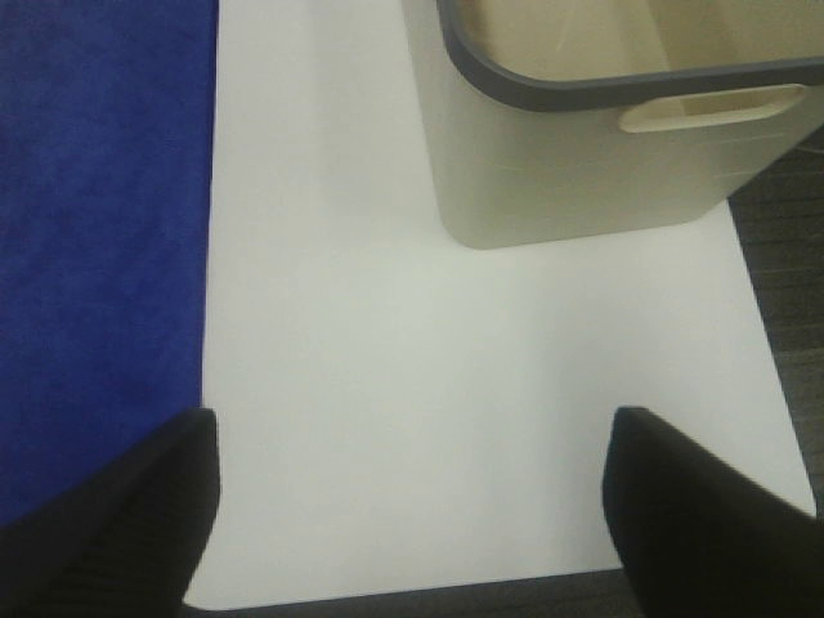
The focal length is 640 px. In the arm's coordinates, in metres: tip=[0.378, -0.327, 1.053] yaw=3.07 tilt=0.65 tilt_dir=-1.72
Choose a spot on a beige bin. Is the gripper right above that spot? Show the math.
Beige bin: pixel (580, 169)
Where the gripper would land: (371, 467)
Gap right in the picture ≈ 0.112 m
Gap up in the picture ≈ 0.162 m
Picture right, in the arm's axes = (cos(yaw), sin(yaw)) = (cos(3.07), sin(3.07)) = (-0.997, 0.072)
Picture up, in the arm's axes = (-sin(yaw), cos(yaw)) = (-0.072, -0.997)
Move = gap right × picture right + gap up × picture up = 0.112 × (-0.997, 0.072) + 0.162 × (-0.072, -0.997) = (-0.123, -0.153) m
Target = tip + move = (0.378, -0.327) + (-0.123, -0.153) = (0.255, -0.480) m
Distance to move = √((-0.123)² + (-0.153)²) = 0.196 m
Lined up (within 0.02 m)? 0.196 ≥ 0.02, so no
